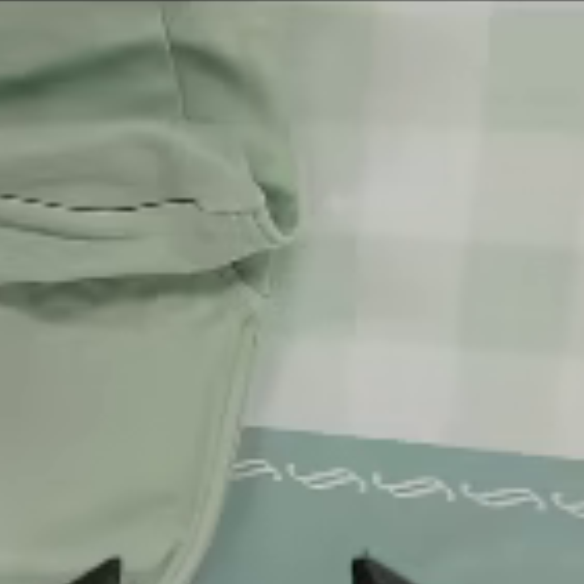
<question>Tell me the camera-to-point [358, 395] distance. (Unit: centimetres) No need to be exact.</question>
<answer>Estimated at 39 cm.</answer>
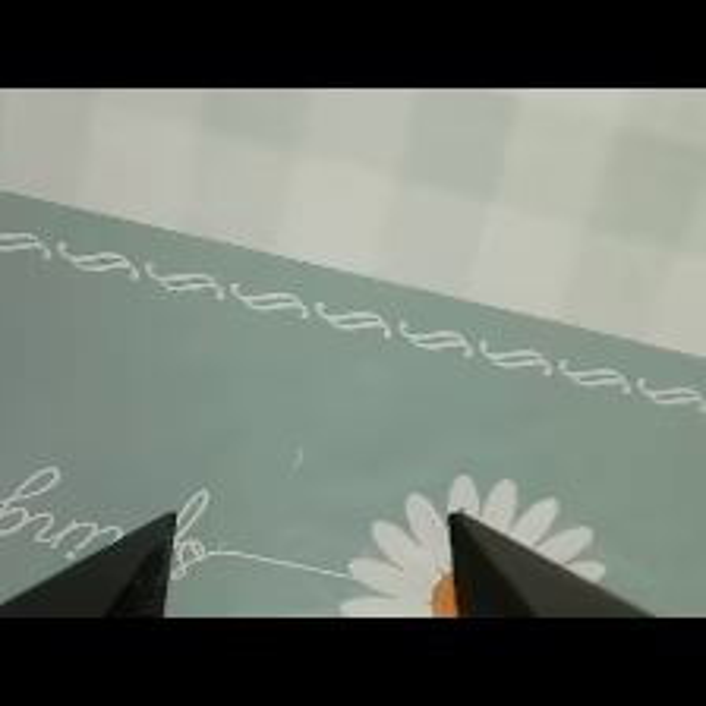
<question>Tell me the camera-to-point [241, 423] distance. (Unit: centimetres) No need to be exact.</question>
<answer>Estimated at 32 cm.</answer>
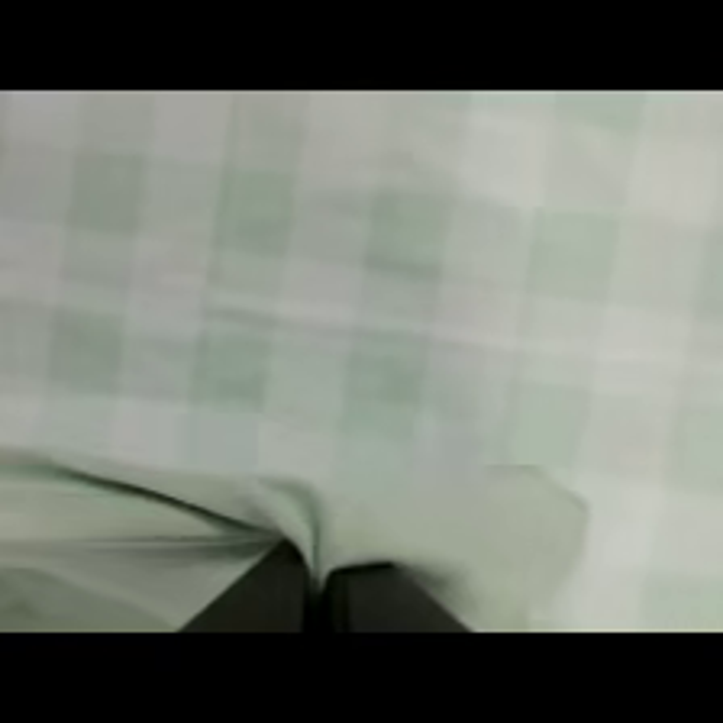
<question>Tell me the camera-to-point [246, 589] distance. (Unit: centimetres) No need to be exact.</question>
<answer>Estimated at 15 cm.</answer>
